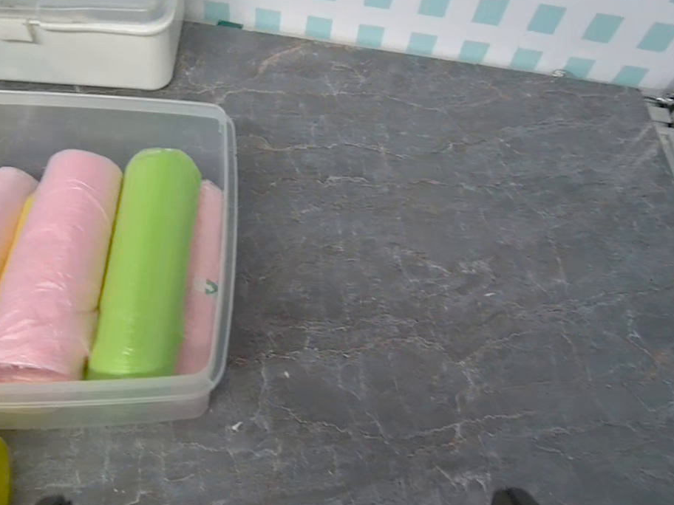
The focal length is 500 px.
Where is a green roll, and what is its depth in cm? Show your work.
Position in the image: (148, 261)
Endpoints: (130, 377), (172, 149)
Size in pixels = √((172 - 130)² + (377 - 149)²) = 232 px
Physical size ≈ 14.1 cm
Distance = focal length × physical size / size in pixels = 500 × 14.1 / 232 = 30.4 cm
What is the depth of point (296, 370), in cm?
35.7
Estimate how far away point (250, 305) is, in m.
0.382
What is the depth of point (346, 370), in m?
0.359
